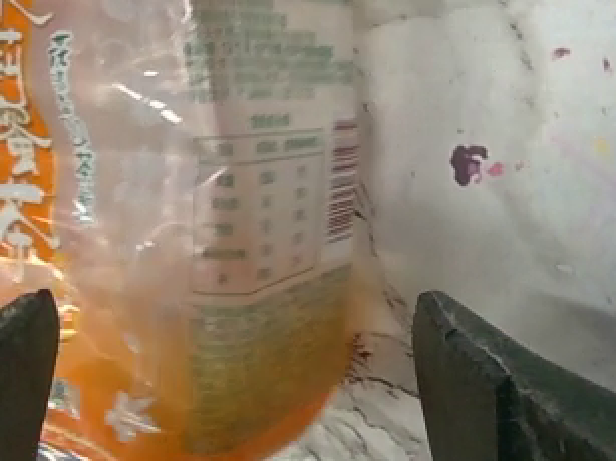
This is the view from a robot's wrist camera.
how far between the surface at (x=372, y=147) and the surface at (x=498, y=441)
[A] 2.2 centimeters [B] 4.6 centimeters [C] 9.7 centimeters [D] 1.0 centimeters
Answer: [C] 9.7 centimeters
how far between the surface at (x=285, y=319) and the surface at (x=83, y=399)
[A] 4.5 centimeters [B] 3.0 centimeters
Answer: [A] 4.5 centimeters
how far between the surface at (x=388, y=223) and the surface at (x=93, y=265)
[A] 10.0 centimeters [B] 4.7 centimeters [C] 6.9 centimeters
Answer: [C] 6.9 centimeters
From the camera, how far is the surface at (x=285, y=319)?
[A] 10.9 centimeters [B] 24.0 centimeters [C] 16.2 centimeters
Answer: [C] 16.2 centimeters
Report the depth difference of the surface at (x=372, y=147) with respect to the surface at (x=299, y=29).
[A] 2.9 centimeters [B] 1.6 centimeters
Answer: [A] 2.9 centimeters
